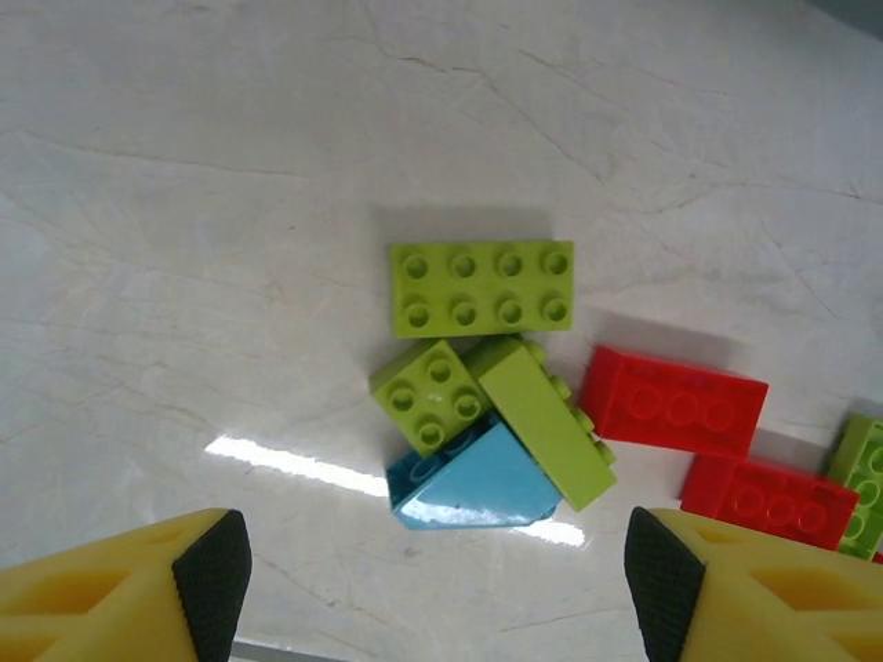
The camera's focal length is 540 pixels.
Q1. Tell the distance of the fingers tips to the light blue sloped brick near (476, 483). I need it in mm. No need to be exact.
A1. 93

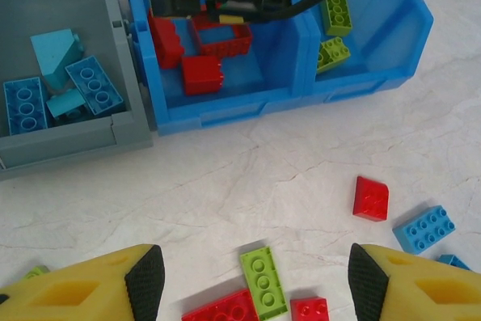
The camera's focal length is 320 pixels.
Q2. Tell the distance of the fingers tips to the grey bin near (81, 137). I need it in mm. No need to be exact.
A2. 238

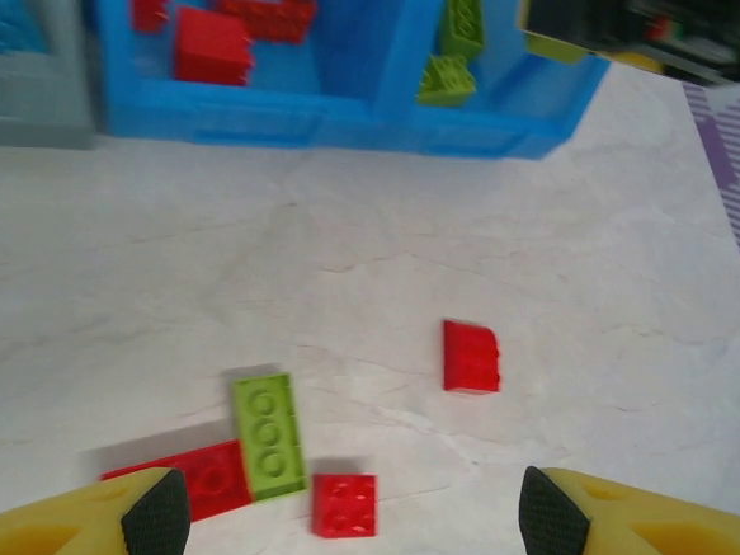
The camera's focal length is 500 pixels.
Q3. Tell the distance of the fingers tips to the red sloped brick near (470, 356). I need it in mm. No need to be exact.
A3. 239

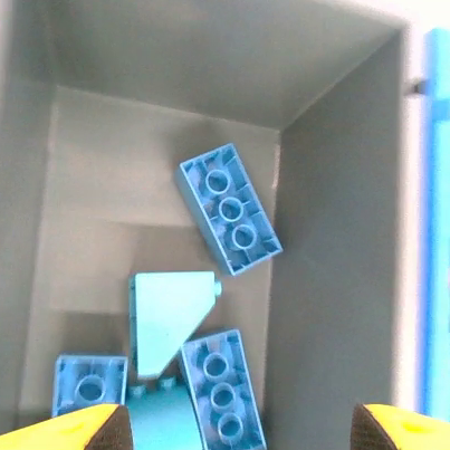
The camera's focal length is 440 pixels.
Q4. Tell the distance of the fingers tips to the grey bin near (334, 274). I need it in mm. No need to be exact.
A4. 112

